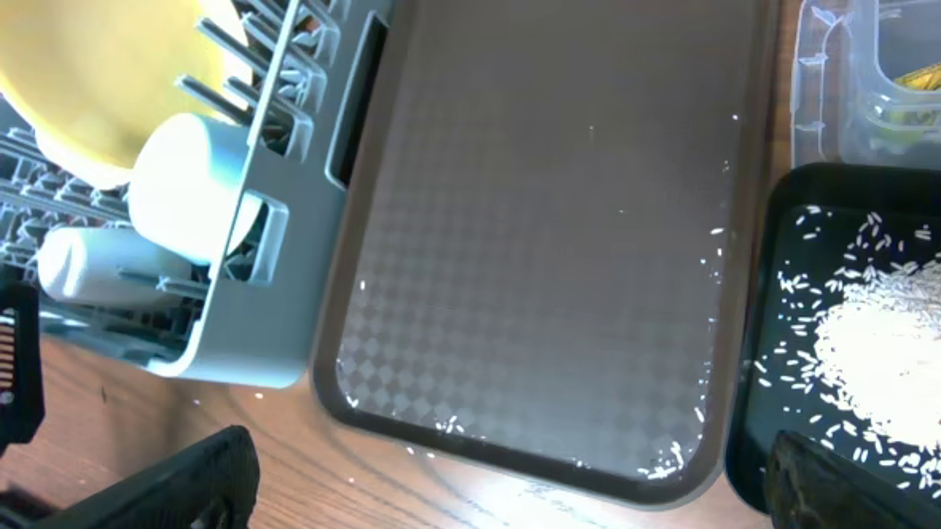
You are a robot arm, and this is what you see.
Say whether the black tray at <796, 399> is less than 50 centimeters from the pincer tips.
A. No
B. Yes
B
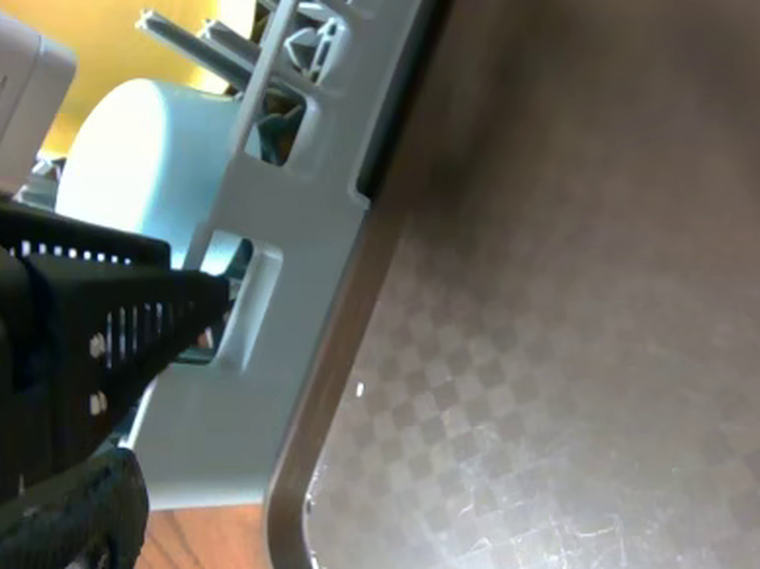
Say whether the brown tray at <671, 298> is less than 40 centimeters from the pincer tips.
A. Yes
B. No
A
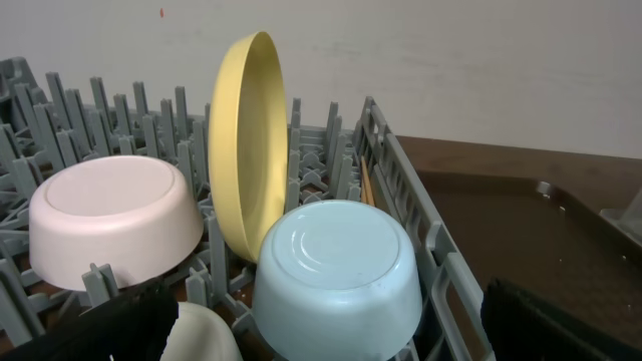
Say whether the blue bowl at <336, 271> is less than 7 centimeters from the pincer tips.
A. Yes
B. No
B
